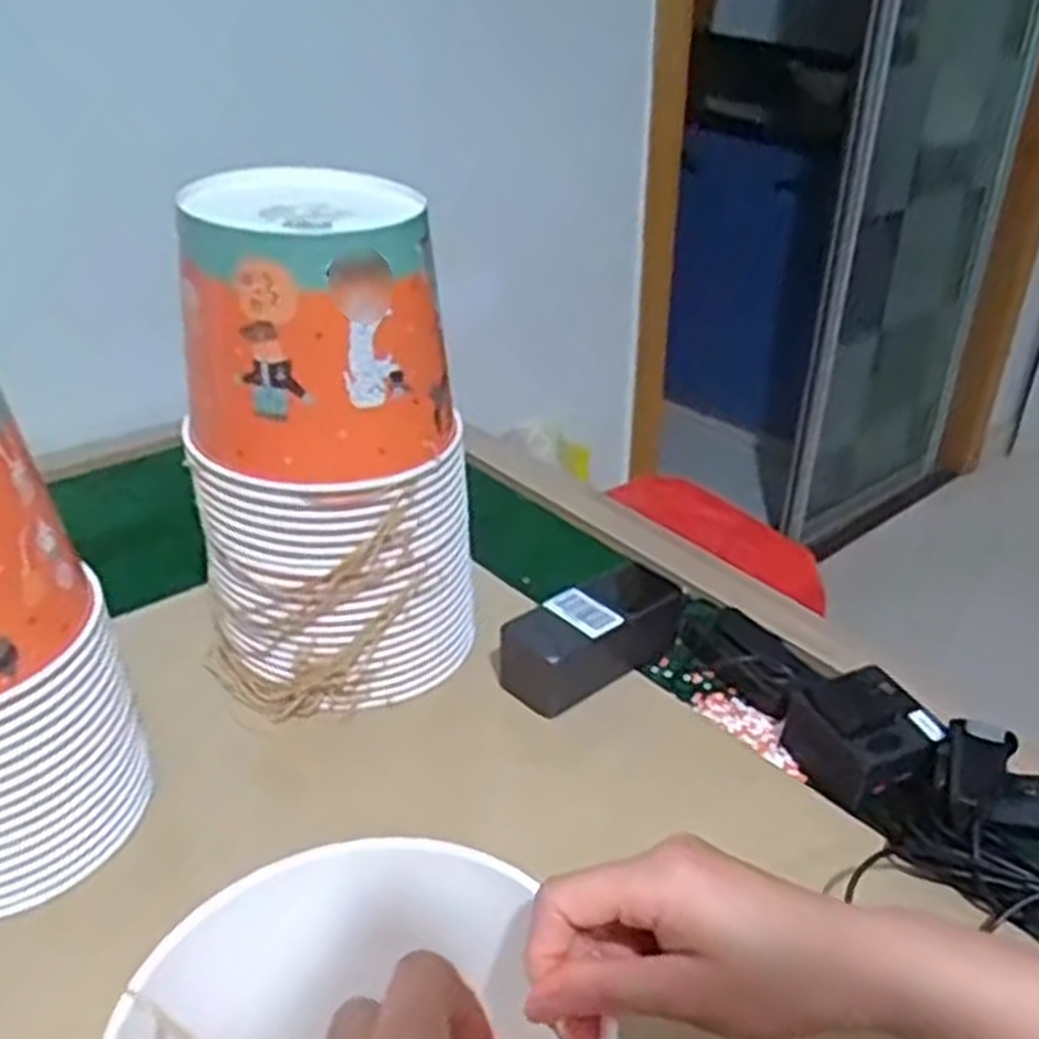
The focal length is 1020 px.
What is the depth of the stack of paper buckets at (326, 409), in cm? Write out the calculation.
Opposite edges: (289, 166), (355, 710)
Physical size ~ 33.4 cm
Apparent size = sqrt((355 - 289)**2 + (710 - 166)**2) = 548 px
Distance from the camera = focal length * physical size / apparent size = 1020 * 33.4 / 548 = 62.2 cm
